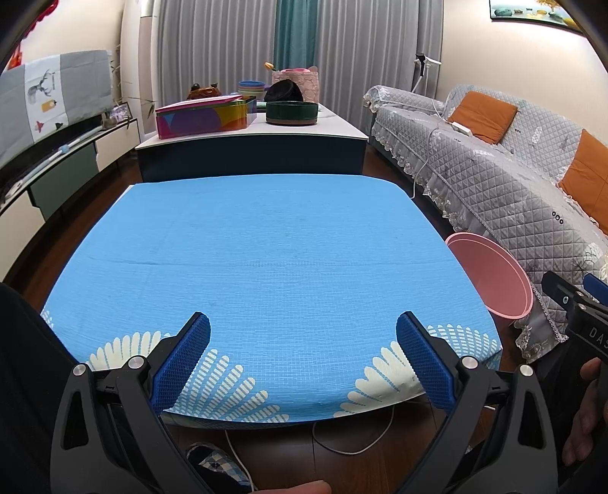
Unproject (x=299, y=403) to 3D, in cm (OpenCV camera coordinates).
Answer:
(-0.5, 14.1, 17.8)

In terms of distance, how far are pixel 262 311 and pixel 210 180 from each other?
379mm

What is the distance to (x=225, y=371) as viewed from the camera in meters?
0.189

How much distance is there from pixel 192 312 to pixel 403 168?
4.598ft

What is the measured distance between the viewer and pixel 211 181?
0.497m

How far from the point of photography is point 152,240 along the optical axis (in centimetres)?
32.8

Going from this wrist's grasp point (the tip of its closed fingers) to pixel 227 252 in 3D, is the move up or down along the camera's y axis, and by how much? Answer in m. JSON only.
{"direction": "up", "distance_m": 0.027}

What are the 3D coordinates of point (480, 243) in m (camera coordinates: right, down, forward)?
(0.431, -0.010, 0.454)

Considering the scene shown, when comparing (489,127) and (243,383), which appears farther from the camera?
(489,127)

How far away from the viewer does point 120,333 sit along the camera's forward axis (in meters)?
0.198

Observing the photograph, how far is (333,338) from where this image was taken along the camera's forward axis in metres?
0.228

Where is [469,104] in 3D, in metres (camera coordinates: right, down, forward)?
(1.209, -1.050, 1.155)

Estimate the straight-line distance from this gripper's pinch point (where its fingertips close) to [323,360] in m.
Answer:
0.110

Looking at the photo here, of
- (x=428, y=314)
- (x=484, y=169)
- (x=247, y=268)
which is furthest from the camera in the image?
(x=484, y=169)

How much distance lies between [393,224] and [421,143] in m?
0.937

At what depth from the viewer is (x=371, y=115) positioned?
6.807 ft

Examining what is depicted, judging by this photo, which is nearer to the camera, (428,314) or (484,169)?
(428,314)

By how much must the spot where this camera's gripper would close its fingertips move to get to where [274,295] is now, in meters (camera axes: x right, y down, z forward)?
(-0.034, 0.021, 0.137)

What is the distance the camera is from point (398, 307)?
0.262 meters

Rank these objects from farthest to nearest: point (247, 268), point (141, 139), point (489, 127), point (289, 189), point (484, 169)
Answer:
point (141, 139) > point (489, 127) > point (484, 169) > point (289, 189) > point (247, 268)

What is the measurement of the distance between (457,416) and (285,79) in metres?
1.135

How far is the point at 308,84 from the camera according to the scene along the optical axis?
0.859 meters

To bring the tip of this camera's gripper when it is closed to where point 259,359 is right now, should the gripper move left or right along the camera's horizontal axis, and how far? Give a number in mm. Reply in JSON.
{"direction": "left", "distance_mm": 43}

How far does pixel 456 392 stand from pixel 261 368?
7.19 inches

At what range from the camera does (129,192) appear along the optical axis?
441 millimetres

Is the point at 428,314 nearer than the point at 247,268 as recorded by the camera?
Yes

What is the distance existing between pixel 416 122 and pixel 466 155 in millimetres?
477
